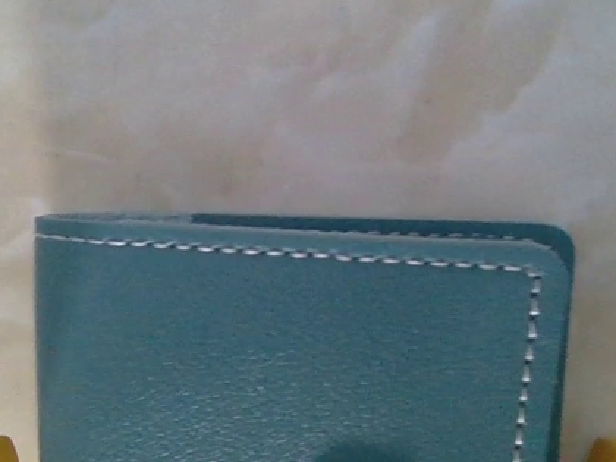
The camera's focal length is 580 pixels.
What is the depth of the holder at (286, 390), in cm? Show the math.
Physical size: about 7.2 cm
Edges: (38, 404), (560, 404)
Size in the image = 560 - 38 = 522 px
Distance = focal length * physical size / size in the image = 580 * 7.2 / 522 = 8.0 cm
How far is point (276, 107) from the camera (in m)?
0.090
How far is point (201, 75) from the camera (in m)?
0.090
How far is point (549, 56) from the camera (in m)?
0.084
